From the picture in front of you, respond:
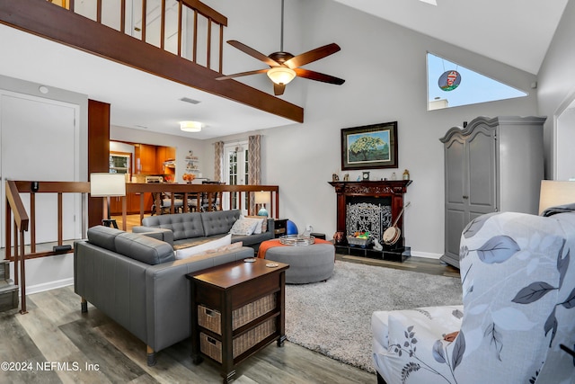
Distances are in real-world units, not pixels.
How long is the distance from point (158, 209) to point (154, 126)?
2.04 m

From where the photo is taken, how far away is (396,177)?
17.6 ft

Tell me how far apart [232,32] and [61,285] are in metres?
4.52

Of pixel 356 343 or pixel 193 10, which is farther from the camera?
pixel 193 10

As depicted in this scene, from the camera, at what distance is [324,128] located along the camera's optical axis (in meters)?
6.26

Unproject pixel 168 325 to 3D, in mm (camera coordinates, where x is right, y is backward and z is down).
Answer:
(-792, -1983, 890)

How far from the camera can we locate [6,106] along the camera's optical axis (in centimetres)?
404

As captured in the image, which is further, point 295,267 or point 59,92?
point 59,92

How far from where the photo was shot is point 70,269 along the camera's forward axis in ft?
12.2

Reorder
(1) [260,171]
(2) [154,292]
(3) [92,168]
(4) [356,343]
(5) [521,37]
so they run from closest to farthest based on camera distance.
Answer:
(2) [154,292]
(4) [356,343]
(5) [521,37]
(3) [92,168]
(1) [260,171]

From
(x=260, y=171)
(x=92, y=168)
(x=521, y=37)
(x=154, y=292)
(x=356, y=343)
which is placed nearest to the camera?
(x=154, y=292)

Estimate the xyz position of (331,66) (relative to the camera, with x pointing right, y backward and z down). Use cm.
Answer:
(90, -617, -260)

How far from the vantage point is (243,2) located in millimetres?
5285

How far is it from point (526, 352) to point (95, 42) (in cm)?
419

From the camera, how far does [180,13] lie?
4.00 metres

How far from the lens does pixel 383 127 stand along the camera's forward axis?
17.9ft

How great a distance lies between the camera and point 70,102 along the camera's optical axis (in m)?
4.60

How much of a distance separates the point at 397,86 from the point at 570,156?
2977 millimetres

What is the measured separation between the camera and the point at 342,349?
85.7 inches

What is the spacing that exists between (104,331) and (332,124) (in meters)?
5.10

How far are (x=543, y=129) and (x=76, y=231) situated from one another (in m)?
6.65

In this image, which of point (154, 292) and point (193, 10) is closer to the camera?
point (154, 292)

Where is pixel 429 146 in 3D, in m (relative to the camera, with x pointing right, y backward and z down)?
(2.37, -5.00, -0.77)
